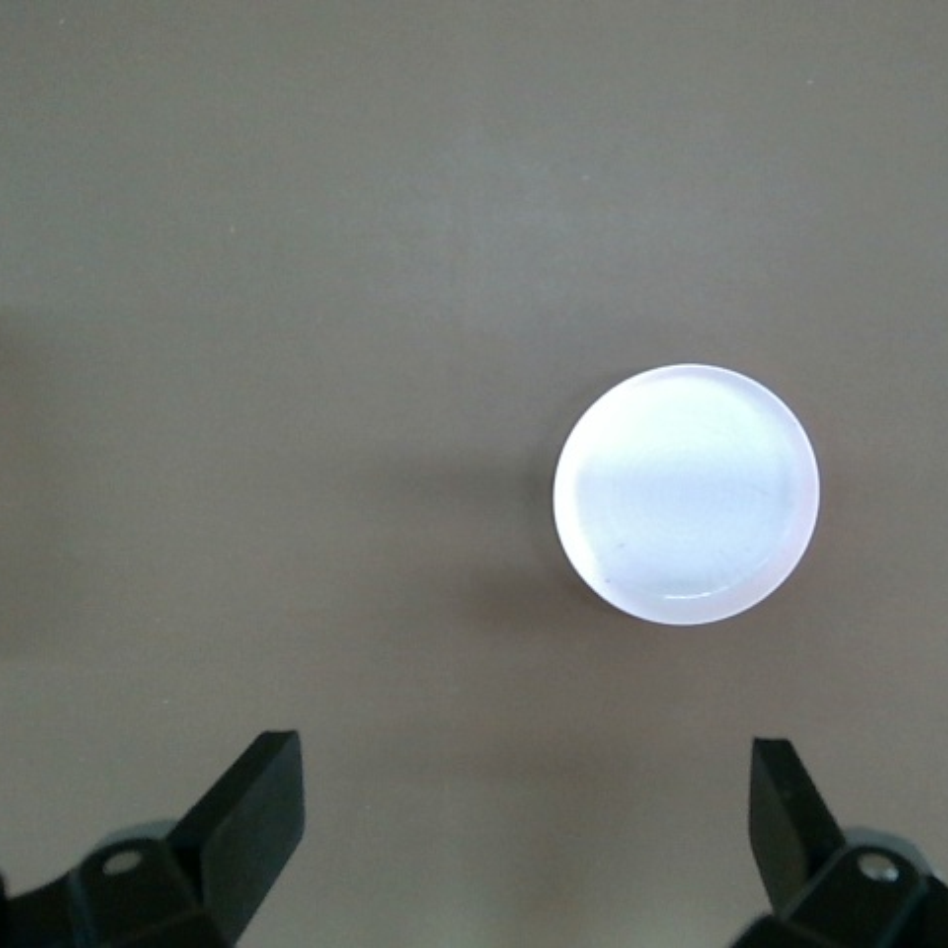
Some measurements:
Query: Which direction along each gripper axis, and how far, to get the fingertips on the white plate @ (686, 488)?
Result: 88 millimetres right / 7 millimetres up / 387 millimetres forward
